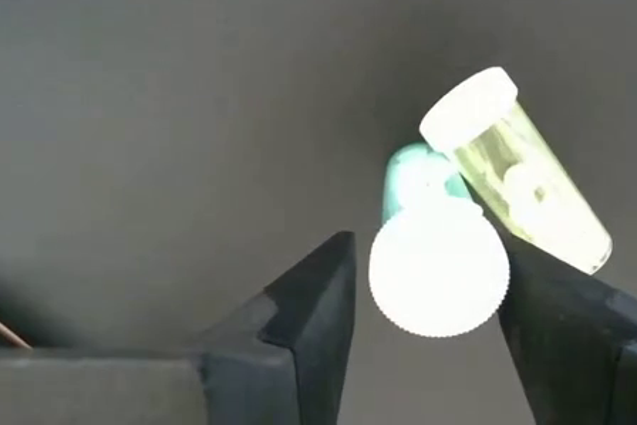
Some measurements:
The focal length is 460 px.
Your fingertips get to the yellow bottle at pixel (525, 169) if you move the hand 0.03 m to the right, 0.01 m up and 0.02 m forward.
